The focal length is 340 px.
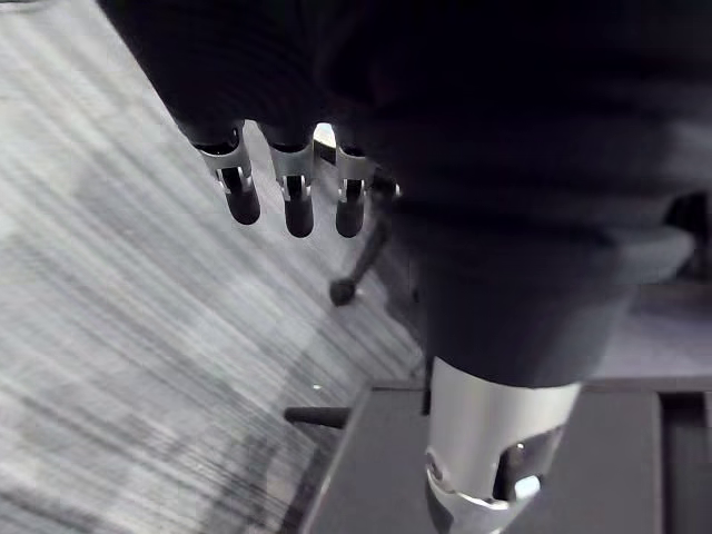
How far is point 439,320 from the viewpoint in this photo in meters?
0.061

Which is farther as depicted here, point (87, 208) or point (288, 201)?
point (87, 208)

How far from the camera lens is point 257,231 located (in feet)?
2.326

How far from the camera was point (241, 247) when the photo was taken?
0.683 m

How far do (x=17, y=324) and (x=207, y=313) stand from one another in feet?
0.817

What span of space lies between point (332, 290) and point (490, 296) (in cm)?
76.2

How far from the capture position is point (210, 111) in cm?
7.4

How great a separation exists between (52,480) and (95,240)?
34.4 cm

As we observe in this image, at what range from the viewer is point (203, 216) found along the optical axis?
2.077 ft

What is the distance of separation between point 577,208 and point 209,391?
2.212 feet

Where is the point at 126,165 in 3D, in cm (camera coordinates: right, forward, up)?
(-39.9, 56.5, 19.1)

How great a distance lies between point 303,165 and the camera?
0.151 metres

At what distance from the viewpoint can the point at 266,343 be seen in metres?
0.688

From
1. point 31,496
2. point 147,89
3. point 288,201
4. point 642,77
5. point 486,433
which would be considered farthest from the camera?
point 147,89

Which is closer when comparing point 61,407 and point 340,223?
point 340,223

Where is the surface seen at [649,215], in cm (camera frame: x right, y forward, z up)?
(3.9, 4.6, 0.9)

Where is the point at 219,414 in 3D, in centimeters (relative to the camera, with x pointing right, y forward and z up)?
(-26.2, 61.3, -24.6)

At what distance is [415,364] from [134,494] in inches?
26.31

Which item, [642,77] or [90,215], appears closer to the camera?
[642,77]

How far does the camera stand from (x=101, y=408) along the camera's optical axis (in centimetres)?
50.7

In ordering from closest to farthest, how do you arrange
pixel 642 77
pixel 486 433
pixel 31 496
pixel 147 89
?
pixel 642 77
pixel 486 433
pixel 31 496
pixel 147 89

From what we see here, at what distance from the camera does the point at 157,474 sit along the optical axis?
539mm

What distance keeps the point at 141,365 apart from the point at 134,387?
35 mm
